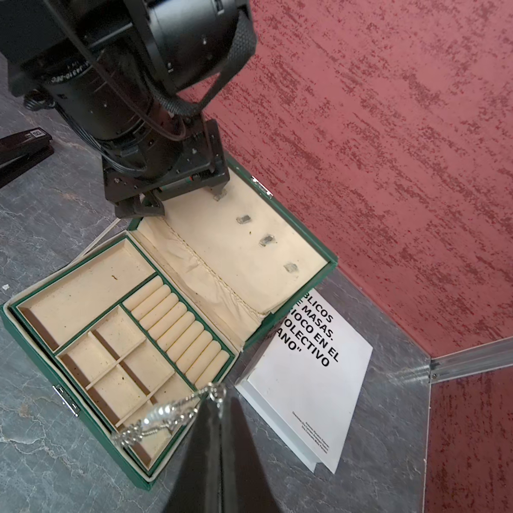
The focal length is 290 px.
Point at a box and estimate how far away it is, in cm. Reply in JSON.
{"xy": [137, 325], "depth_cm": 34.8}
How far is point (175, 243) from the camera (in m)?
0.399
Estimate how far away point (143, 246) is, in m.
0.411
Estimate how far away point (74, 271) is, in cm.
34.8
